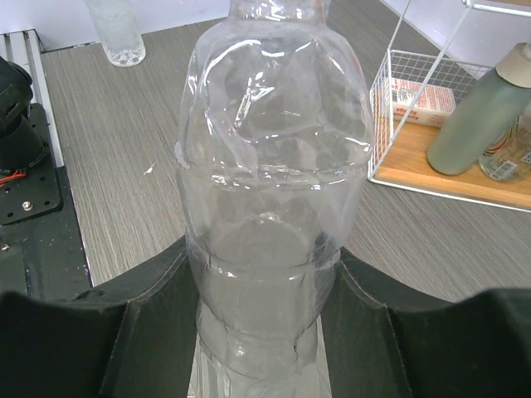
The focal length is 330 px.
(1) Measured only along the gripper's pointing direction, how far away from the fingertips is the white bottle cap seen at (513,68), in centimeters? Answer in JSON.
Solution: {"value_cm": 24.1}
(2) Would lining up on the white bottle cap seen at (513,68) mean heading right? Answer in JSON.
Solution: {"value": true}
